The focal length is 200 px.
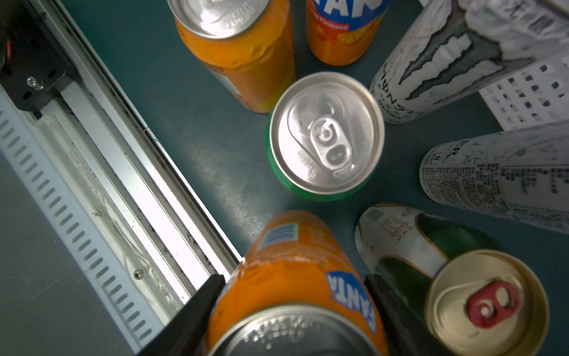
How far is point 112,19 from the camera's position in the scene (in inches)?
8.83

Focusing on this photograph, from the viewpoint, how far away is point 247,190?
0.704 ft

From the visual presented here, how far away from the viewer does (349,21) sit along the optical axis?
0.14 m

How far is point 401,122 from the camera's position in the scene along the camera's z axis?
0.629ft

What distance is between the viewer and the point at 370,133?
0.10 meters

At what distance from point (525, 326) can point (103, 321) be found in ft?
1.12

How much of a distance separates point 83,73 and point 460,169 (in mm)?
375

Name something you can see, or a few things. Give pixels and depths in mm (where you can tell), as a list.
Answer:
- gold-topped can (483,305): 92 mm
- orange Fanta can (289,262)

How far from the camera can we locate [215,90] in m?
0.22

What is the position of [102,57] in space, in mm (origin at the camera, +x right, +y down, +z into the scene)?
(-211, -123, 224)

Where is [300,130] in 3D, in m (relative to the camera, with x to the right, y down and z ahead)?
(0.006, -0.021, 0.099)

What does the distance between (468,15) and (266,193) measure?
183 mm

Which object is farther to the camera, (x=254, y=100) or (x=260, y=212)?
(x=260, y=212)

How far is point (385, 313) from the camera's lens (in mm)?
66

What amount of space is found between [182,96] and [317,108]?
185 mm

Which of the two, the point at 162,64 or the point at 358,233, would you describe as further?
the point at 162,64

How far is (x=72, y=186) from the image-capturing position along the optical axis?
0.716ft

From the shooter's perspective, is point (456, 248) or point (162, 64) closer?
point (456, 248)
